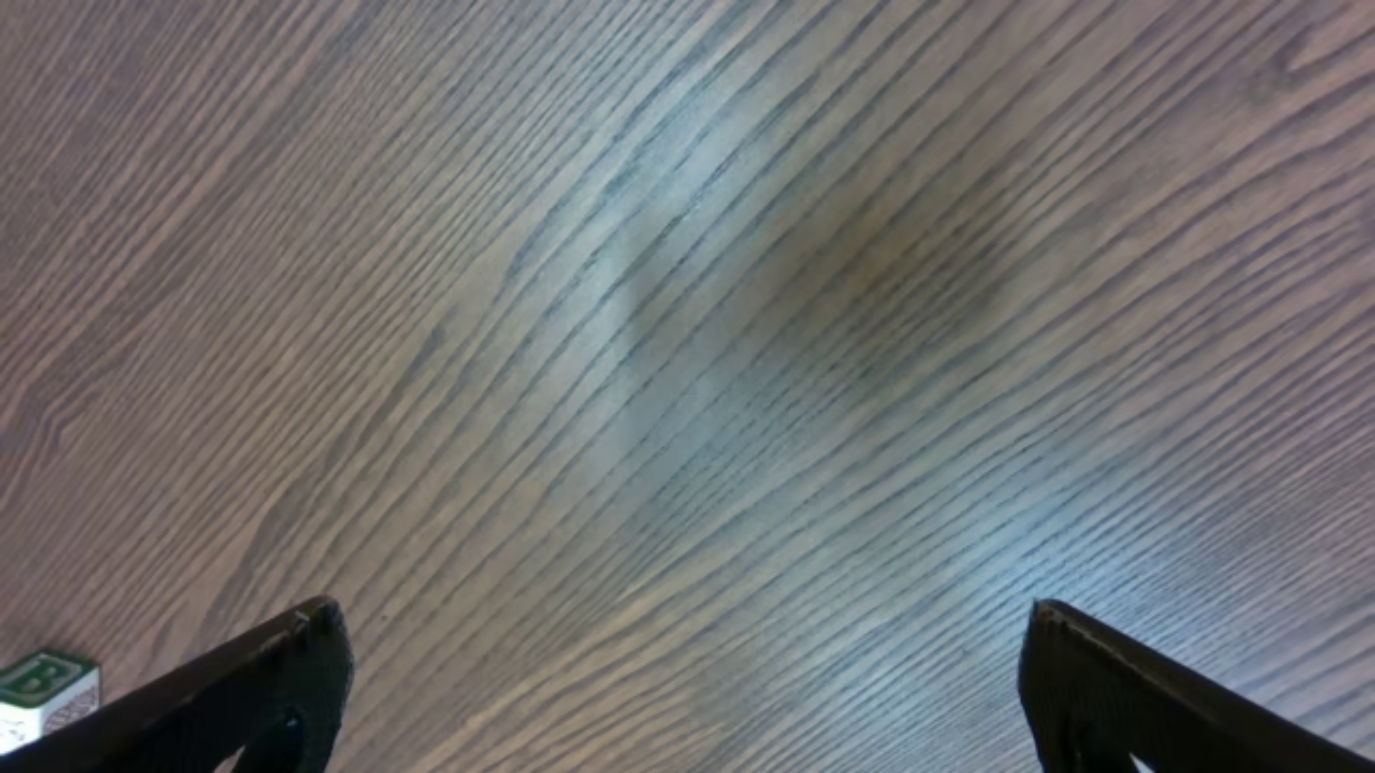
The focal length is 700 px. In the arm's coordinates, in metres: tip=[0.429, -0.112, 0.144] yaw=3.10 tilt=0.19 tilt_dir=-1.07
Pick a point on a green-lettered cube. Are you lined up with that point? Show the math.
Green-lettered cube: pixel (50, 683)
Going straight down, the gripper lands at: (727, 371)
Error right in the image ≈ -0.290 m
Error up in the image ≈ -0.148 m
Image right, in the arm's axes = (cos(yaw), sin(yaw)) = (cos(3.10), sin(3.10)) = (-0.999, 0.042)
Image up, in the arm's axes = (-sin(yaw), cos(yaw)) = (-0.042, -0.999)
Move = error right × image right + error up × image up = -0.290 × (-0.999, 0.042) + (-0.148) × (-0.042, -0.999) = (0.296, 0.136) m
New position = tip + move = (0.429, -0.112) + (0.296, 0.136) = (0.725, 0.024) m
Distance to move = √(0.296² + 0.136²) = 0.326 m
Lined up (within 0.02 m)? 0.326 ≥ 0.02, so no
